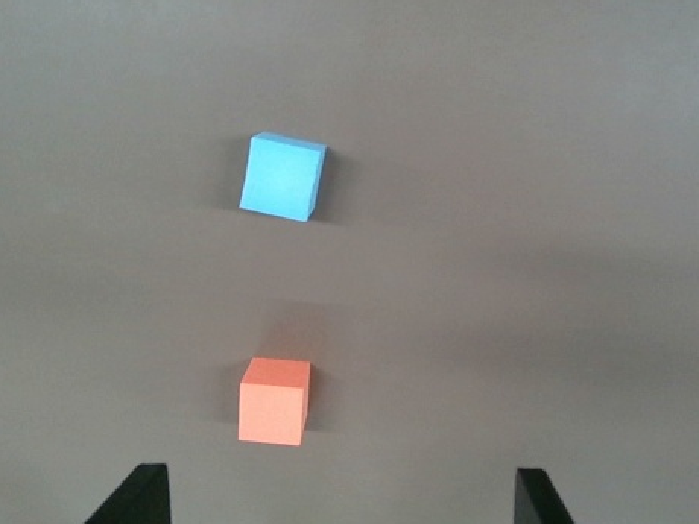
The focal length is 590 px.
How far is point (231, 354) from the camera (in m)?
0.609
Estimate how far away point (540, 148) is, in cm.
55.2
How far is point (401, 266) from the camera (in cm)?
58.4
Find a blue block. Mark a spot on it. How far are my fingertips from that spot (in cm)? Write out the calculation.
Where the fingertips would meet: pixel (348, 480), depth ≈ 16.4 cm
Blue block: pixel (283, 173), depth ≈ 49.8 cm
Forward = object depth - fingertip depth = 49.8 - 16.4 = 33.4 cm
Right of the fingertips ≈ -7.7 cm
Down from the fingertips ≈ -13.8 cm
Straight-line distance = √(forward² + right² + down²) = √(33.4² + (-7.7)² + (-13.8)²) = 36.9 cm
